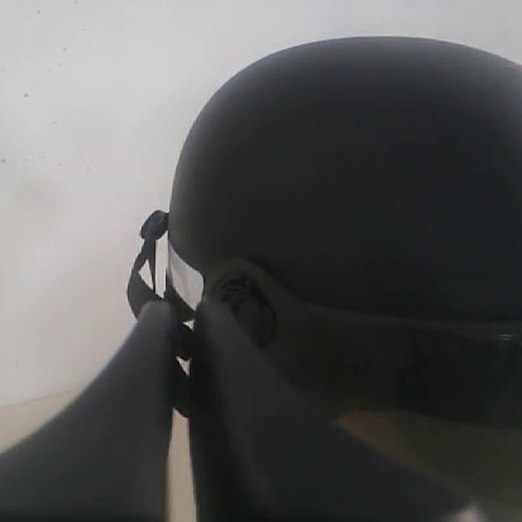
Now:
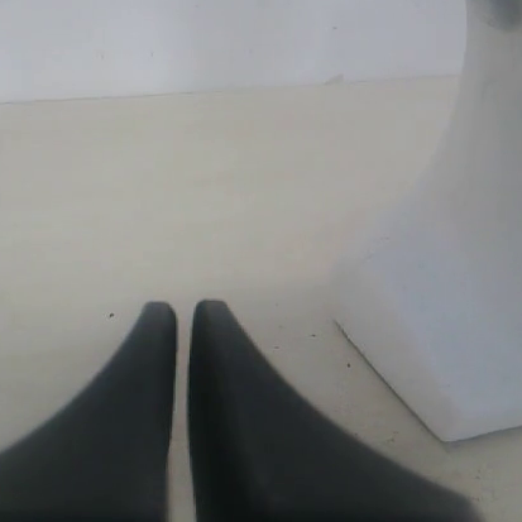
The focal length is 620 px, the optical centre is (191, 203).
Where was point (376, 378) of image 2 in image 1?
out of view
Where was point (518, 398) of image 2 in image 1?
out of view
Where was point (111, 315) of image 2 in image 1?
out of view
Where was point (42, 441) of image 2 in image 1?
on the gripper
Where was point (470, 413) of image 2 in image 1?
out of view
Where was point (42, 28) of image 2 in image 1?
out of view
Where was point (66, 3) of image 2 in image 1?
out of view
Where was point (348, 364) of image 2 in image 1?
out of view
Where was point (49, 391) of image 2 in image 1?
out of view
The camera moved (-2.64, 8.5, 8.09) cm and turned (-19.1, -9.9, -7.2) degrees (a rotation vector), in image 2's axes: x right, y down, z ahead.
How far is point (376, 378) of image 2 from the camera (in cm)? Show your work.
In image 1: out of view, so can't triangulate
Depth ≈ 36.1 cm
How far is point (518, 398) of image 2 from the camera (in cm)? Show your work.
In image 1: out of view, so can't triangulate
Depth ≈ 32.8 cm
